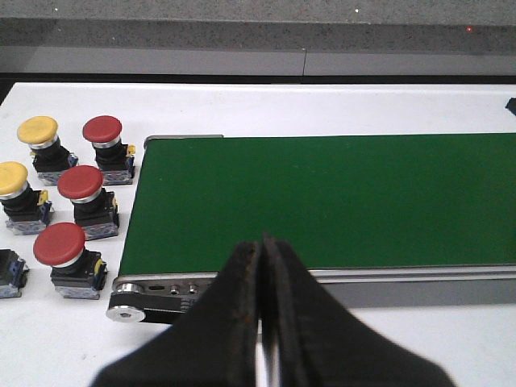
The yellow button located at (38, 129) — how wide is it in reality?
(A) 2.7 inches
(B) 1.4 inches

(B)

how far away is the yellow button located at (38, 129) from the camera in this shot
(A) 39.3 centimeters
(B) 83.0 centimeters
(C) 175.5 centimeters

(A)

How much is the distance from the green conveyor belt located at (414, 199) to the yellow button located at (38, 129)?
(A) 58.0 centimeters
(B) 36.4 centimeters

(B)

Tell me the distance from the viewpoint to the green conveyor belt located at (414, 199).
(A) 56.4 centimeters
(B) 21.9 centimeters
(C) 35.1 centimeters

(C)

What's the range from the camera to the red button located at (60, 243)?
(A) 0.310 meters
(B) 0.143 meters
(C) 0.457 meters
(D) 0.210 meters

(A)

